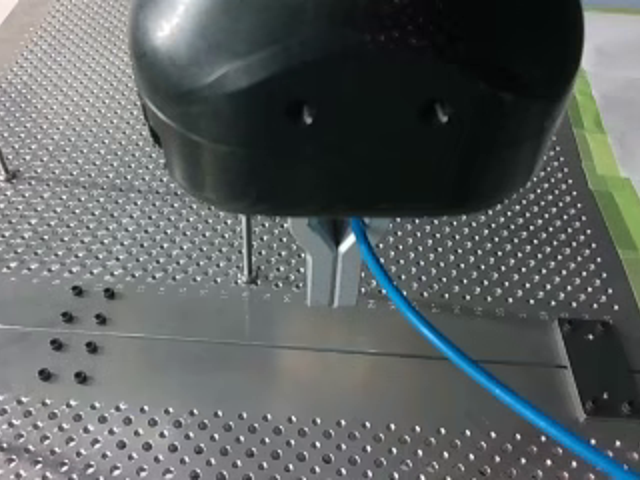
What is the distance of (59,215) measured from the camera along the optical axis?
627 mm

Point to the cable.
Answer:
[457,351]

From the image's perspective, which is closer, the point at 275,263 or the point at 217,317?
the point at 217,317

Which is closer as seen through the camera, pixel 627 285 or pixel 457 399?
pixel 457 399

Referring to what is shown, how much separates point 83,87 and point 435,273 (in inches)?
20.21

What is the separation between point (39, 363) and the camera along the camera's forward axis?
506 mm

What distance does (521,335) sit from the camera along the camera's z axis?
0.563m

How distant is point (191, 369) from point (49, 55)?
55.3 centimetres

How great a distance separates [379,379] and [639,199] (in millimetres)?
390

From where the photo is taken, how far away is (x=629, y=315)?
1.927 ft

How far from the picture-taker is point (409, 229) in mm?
647

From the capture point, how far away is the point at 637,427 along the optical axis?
507mm

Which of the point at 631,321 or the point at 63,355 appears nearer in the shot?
the point at 63,355

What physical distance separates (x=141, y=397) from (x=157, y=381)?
0.019 meters

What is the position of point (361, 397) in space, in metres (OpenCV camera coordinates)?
(0.034, 0.131, 0.507)

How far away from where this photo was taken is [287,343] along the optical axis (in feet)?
1.771

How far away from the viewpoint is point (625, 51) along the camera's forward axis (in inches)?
36.98

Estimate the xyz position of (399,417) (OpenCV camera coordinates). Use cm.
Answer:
(6.4, 14.4, 49.7)
